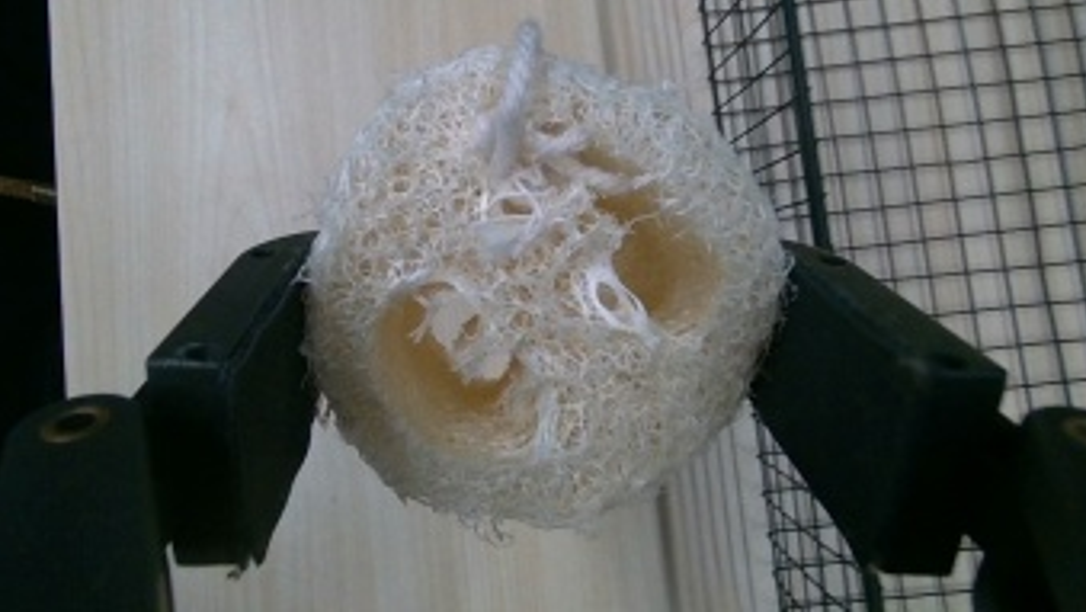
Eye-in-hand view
Prompt: To grasp the pale loofah sponge @ column 546, row 273, what opening width is needed?
Response: 5.6 cm or so.

Prompt: What is the depth value of the pale loofah sponge @ column 546, row 273?
Response: Looks like 7.9 cm.

